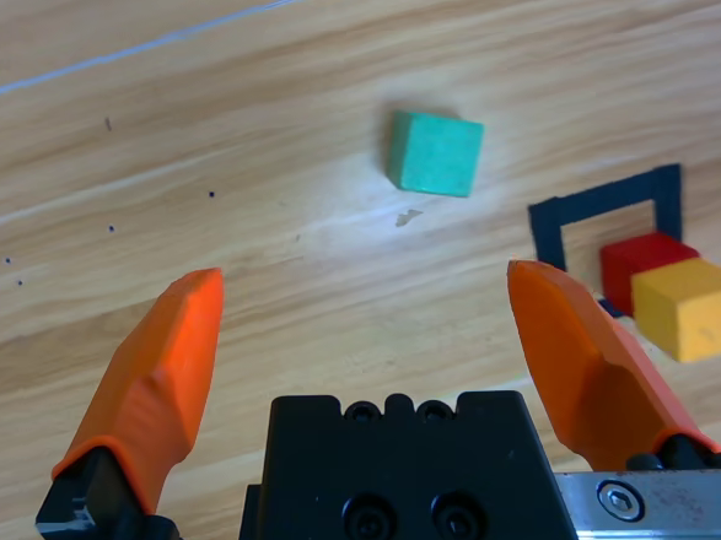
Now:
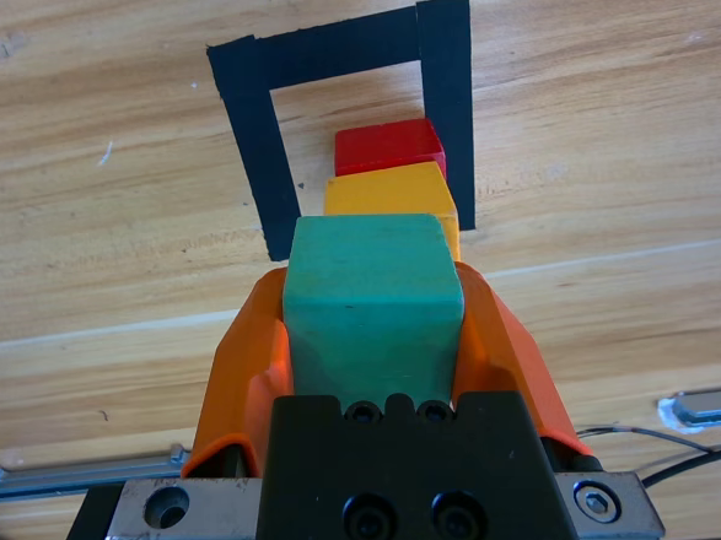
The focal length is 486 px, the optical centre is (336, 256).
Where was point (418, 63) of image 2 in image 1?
[651, 201]
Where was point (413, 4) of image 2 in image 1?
[651, 169]
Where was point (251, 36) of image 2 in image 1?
[555, 196]
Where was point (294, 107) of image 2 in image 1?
[574, 235]
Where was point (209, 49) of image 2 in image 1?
[529, 206]
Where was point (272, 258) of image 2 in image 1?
hidden
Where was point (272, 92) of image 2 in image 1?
[561, 227]
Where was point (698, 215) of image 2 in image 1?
out of view
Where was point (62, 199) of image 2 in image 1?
[413, 311]
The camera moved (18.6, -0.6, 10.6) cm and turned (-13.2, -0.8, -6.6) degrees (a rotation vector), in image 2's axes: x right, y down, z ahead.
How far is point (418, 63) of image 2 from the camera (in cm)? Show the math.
Same point in image 1: (651, 201)
Lens distortion: small
With the camera's turn undone = (651, 201) rotated by (13.2, 0.8, 6.6) degrees = (687, 122)
Parallax in x = 687 - 418 = 269 px
Pixels from centre = 687 - 336 = 351 px
Depth = (focal length * move right - pixels from centre * move ahead) / parallax = (486 * 18.6 - 351 * 10.6) / 269 = (9039.6 - 3720.6) / 269 = 5319 / 269 = 19.8 cm
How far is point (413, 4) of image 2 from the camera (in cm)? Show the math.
Same point in image 1: (651, 169)
Lens distortion: small
With the camera's turn undone = (651, 169) rotated by (13.2, 0.8, 6.6) degrees = (696, 86)
Parallax in x = 696 - 413 = 283 px
Pixels from centre = 696 - 336 = 360 px
Depth = (focal length * move right - pixels from centre * move ahead) / parallax = (486 * 18.6 - 360 * 10.6) / 283 = (9039.6 - 3816) / 283 = 5223.6 / 283 = 18.5 cm
